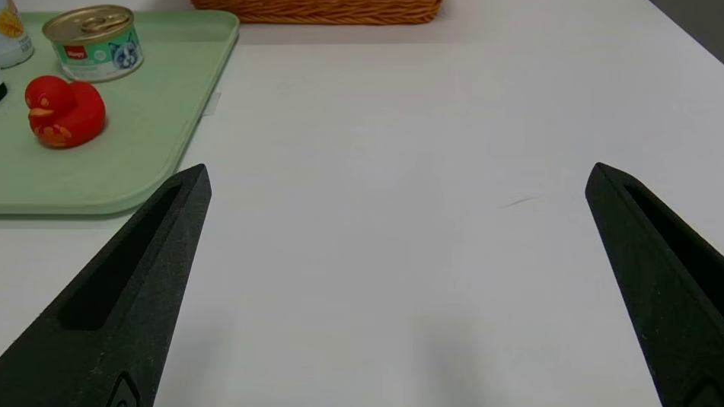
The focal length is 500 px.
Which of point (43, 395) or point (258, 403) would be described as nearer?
point (43, 395)

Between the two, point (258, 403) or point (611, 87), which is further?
point (611, 87)

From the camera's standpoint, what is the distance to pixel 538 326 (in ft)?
0.699

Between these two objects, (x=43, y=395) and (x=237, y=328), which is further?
(x=237, y=328)

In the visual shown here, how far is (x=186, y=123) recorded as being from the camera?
311 millimetres

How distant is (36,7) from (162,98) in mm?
255

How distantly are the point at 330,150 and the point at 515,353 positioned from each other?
16.2cm

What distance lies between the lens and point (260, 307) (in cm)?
22.1

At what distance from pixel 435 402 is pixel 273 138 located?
0.193m

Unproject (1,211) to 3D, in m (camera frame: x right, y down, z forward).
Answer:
(-0.194, 0.004, 0.260)

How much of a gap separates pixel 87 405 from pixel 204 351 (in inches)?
5.83

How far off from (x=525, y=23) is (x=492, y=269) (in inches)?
11.78

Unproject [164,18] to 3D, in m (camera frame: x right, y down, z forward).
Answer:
(-0.179, -0.168, 0.442)

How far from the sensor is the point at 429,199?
0.272 metres

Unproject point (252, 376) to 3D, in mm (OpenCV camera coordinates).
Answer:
(-44, 69, 197)

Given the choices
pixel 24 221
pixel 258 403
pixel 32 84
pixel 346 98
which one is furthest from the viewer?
pixel 346 98

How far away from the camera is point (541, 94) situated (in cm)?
35.5

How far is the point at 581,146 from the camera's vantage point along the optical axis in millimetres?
307

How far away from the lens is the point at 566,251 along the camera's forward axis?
0.803ft

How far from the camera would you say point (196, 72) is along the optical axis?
375 millimetres

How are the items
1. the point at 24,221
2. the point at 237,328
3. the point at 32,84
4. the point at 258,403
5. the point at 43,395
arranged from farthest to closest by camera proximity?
the point at 32,84 > the point at 24,221 > the point at 237,328 > the point at 258,403 > the point at 43,395

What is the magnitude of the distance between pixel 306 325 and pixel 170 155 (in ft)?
0.475

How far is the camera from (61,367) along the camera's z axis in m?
0.066
